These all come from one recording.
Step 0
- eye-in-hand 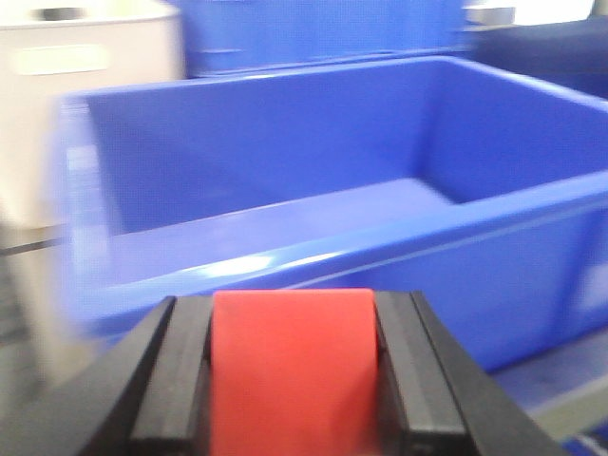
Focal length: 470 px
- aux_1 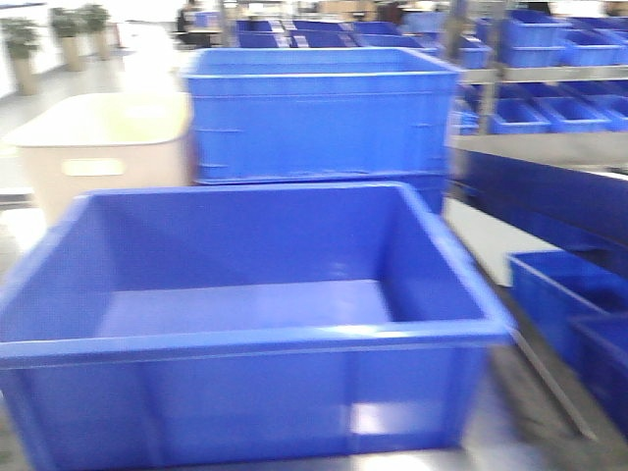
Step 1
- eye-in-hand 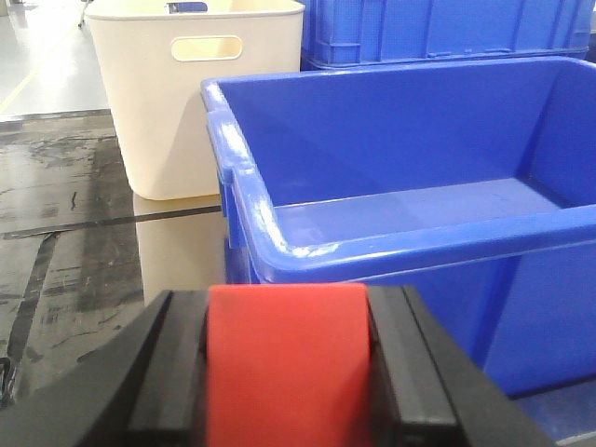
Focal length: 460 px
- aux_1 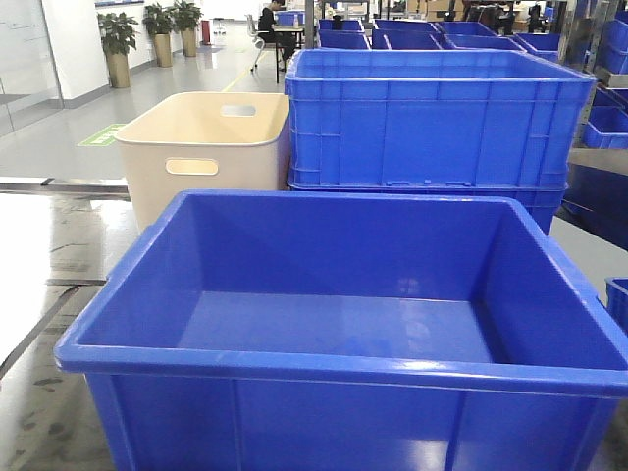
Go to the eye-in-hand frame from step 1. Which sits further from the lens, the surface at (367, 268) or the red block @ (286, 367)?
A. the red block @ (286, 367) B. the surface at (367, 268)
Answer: B. the surface at (367, 268)
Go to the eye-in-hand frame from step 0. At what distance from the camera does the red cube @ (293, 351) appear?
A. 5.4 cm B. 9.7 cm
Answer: B. 9.7 cm
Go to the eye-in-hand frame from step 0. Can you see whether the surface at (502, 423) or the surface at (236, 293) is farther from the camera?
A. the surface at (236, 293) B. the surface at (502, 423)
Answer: A. the surface at (236, 293)
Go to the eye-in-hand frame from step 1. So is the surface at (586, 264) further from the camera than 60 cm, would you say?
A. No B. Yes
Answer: A. No
